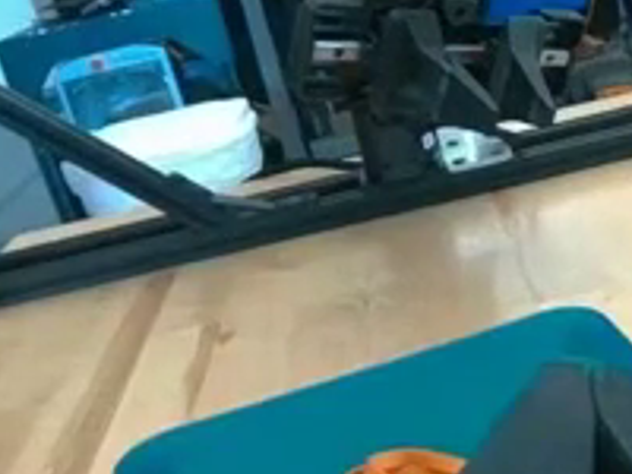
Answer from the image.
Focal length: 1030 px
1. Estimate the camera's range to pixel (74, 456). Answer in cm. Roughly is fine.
54 centimeters
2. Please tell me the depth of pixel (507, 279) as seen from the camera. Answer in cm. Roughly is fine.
60 centimeters
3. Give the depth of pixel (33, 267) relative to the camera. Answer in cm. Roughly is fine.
83 centimeters
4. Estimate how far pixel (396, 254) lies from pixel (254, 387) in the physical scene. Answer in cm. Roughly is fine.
17 centimeters
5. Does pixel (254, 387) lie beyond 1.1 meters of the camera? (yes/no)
no
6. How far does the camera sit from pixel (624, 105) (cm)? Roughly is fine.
85 centimeters
